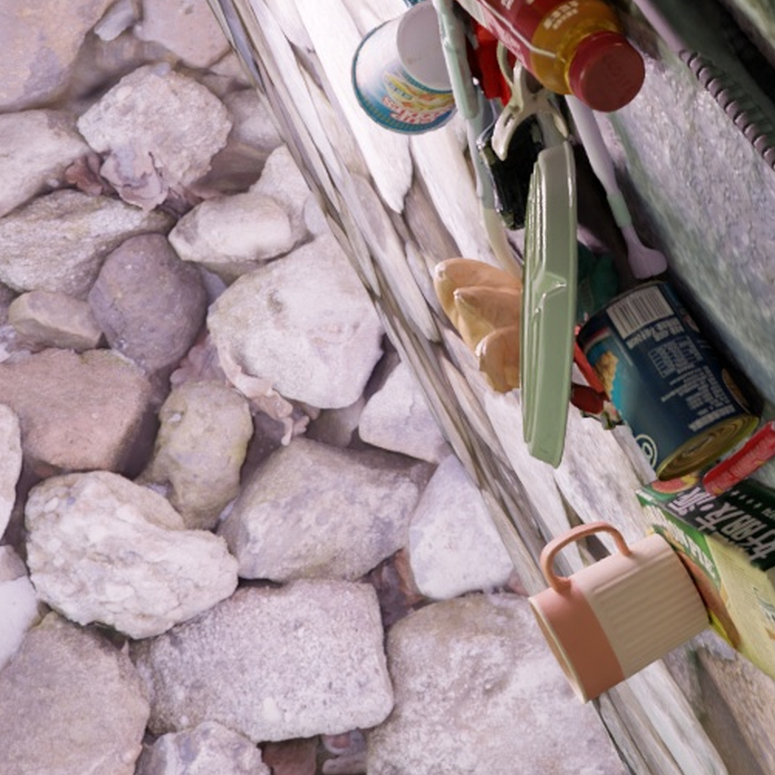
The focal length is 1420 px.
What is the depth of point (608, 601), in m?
0.979
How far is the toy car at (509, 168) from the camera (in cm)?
108.7
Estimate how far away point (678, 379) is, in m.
0.881
